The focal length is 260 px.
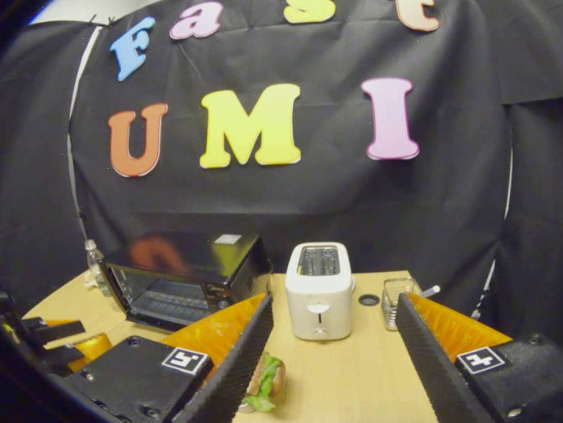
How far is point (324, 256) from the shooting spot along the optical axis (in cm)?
60.3

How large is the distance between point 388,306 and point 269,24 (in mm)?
1106

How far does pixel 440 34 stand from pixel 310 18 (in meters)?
0.485

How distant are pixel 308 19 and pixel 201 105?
1.763 ft

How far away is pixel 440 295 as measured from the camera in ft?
2.590

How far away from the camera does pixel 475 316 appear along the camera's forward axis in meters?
0.769

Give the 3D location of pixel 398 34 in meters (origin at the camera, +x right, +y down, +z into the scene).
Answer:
(0.374, -0.708, 0.594)

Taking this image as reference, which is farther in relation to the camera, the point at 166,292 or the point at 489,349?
the point at 166,292

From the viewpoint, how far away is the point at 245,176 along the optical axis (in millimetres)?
833

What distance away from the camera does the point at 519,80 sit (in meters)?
0.416

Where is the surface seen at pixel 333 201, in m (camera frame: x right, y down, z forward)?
(0.168, -0.037, 0.794)

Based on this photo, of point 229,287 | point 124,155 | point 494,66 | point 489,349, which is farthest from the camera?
point 124,155

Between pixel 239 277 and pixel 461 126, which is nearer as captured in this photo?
pixel 239 277

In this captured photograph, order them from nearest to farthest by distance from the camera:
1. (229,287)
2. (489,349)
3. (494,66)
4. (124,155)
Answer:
(489,349), (229,287), (494,66), (124,155)

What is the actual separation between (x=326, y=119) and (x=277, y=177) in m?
0.267

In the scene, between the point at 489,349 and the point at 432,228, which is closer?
the point at 489,349

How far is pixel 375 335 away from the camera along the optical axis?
497 mm

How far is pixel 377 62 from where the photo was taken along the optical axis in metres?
0.652

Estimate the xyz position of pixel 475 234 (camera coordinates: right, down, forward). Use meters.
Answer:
(0.690, 0.104, 0.701)

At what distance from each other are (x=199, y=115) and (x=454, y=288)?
4.006 ft

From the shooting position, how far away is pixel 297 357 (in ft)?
1.470

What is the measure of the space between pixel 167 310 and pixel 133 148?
0.715m

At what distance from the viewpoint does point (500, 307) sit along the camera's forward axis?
607mm
